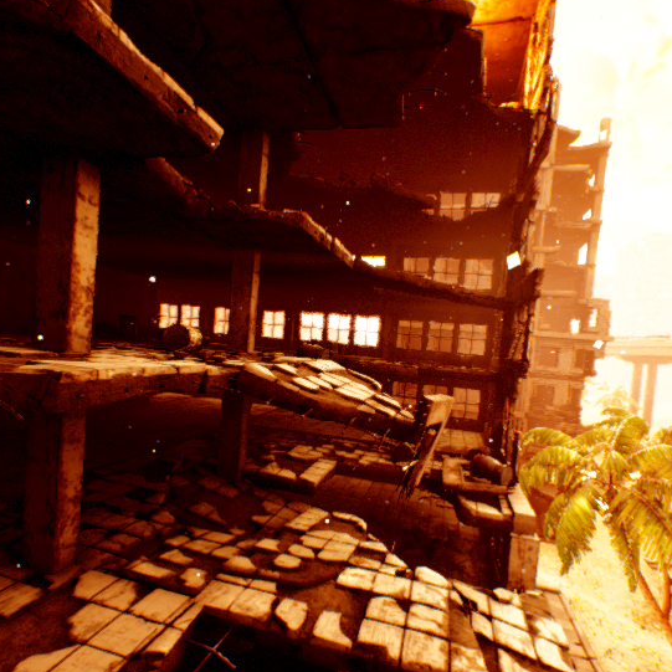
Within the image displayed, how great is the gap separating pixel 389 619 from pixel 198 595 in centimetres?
259

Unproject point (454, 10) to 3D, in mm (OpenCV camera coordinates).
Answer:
(1851, -5038, 6497)

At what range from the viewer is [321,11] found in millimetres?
6660

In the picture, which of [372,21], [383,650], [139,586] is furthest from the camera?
[372,21]

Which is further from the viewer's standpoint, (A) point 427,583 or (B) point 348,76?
(B) point 348,76

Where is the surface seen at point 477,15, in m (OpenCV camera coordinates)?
(4.71, -10.54, 13.78)

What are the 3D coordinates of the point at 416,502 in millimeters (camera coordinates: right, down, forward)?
(3486, 7202, 16575)

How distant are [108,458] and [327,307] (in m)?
12.3

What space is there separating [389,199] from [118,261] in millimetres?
9515

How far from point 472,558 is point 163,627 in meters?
10.3

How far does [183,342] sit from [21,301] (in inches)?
316

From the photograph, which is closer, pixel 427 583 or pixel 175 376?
pixel 175 376

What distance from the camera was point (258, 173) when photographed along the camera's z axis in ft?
34.1

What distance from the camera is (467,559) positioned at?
11524mm

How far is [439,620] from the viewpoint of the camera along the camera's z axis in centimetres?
502

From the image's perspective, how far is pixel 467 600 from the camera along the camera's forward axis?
5.74 metres

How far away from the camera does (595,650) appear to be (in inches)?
676

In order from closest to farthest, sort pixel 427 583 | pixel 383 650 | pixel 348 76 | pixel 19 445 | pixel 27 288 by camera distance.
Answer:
pixel 383 650 < pixel 427 583 < pixel 348 76 < pixel 19 445 < pixel 27 288

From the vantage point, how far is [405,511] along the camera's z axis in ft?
51.1

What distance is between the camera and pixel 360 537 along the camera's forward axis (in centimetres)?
814

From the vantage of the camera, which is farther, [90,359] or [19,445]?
[19,445]

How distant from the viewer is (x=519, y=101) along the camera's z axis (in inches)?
655

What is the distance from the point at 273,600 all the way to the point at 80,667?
7.27ft
